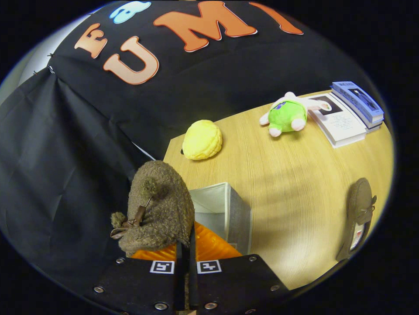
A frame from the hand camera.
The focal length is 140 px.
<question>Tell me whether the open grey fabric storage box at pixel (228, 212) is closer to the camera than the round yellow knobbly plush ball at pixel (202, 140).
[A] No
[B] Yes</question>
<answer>B</answer>
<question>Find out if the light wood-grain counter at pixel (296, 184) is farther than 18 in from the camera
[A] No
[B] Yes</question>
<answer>A</answer>
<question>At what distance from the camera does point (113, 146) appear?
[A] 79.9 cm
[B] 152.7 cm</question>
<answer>A</answer>
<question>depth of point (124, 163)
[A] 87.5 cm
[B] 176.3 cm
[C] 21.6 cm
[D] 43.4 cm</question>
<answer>A</answer>
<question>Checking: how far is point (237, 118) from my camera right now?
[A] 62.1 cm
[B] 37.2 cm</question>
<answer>A</answer>
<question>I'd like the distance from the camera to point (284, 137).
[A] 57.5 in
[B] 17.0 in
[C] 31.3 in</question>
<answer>B</answer>
